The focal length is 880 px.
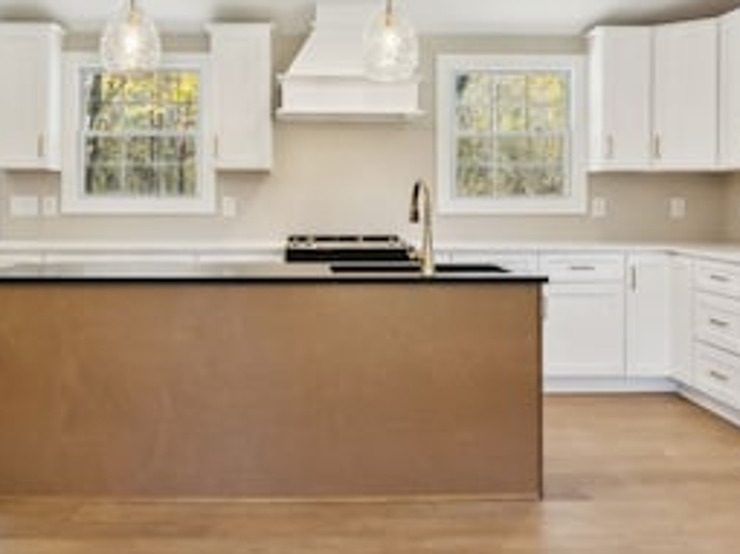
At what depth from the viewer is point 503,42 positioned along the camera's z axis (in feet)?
19.3

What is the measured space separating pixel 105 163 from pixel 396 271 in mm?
2674

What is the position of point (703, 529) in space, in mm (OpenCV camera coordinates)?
(1203, 900, 3392)

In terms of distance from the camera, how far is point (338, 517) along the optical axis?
3.44 m

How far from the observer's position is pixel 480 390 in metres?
3.67

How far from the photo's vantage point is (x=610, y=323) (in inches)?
214

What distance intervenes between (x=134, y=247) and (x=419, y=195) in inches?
90.1

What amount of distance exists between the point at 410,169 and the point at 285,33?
48.1 inches

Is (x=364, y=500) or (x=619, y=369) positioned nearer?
(x=364, y=500)

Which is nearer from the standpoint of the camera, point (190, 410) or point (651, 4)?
point (190, 410)

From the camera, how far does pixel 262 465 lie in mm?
3621

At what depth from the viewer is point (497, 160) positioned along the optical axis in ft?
19.6

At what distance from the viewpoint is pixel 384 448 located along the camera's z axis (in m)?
3.65

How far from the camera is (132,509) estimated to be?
3486 millimetres

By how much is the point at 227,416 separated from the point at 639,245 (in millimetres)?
3106

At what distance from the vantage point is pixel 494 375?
3.68m

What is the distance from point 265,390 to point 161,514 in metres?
0.61

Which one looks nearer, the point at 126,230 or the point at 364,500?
the point at 364,500

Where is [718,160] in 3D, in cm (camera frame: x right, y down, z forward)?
(203, -70, 525)

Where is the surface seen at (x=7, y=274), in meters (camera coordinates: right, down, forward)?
(-1.48, -0.02, 3.51)

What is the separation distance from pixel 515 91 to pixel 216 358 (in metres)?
3.27
